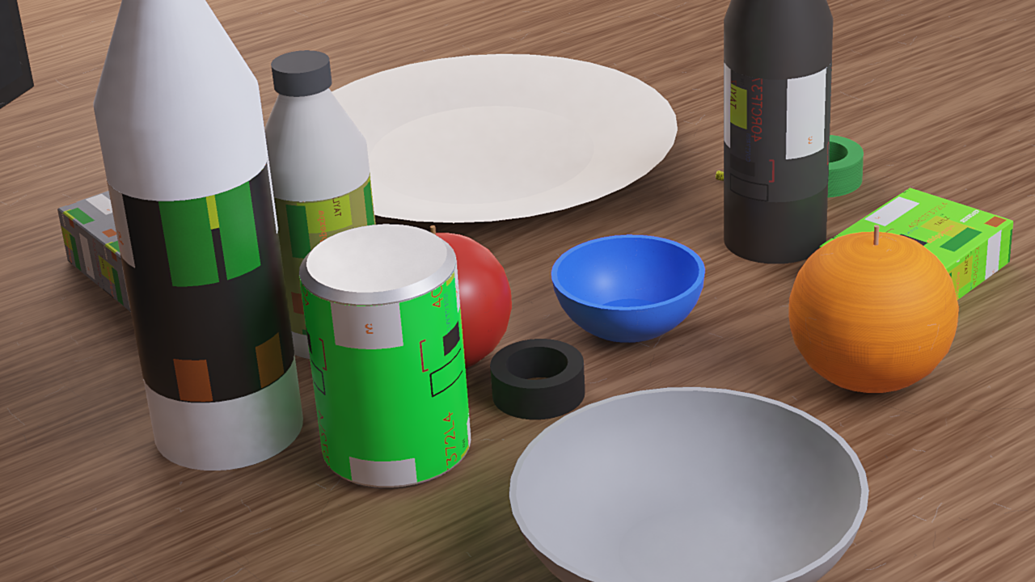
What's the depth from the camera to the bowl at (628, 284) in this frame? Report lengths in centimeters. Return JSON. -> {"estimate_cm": 104.0}
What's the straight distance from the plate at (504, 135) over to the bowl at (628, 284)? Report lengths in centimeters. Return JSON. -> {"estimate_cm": 22.9}
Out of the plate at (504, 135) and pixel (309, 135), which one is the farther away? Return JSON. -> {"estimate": "plate at (504, 135)"}
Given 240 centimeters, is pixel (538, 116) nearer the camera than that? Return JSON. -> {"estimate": true}
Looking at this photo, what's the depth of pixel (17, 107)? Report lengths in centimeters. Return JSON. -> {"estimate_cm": 132.9}
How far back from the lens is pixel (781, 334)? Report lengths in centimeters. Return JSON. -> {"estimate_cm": 100.3}
